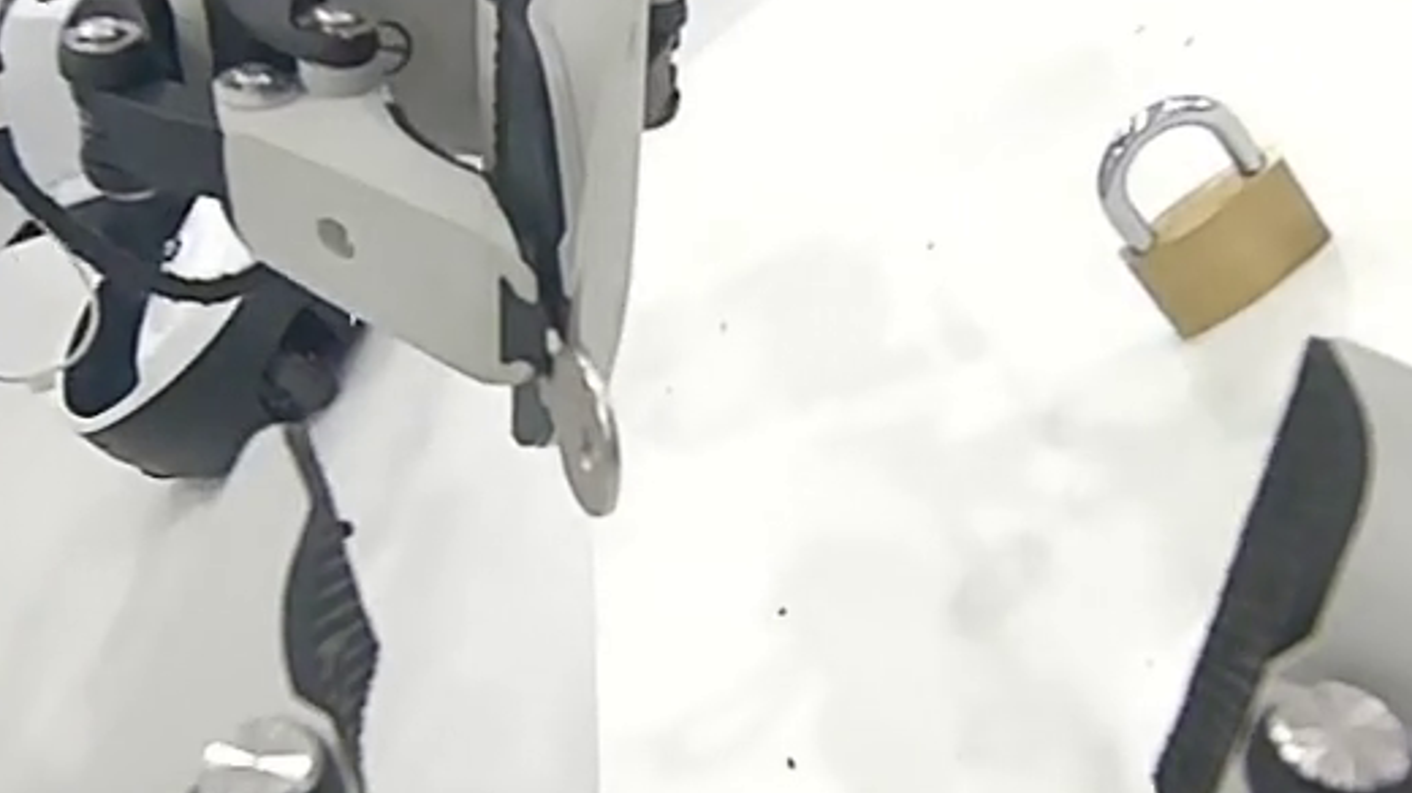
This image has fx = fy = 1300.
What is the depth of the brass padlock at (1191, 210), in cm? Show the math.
Physical size ≈ 4.1 cm
Opposite edges: (1124, 260), (1271, 152)
Apparent size = sqrt((1271 - 1124)^2 + (260 - 152)^2) = 182 px
Distance = focal length * physical size / apparent size = 1300 * 4.1 / 182 = 29.3 cm
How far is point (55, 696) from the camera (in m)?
2.492
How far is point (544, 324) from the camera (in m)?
0.160
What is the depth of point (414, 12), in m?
0.191
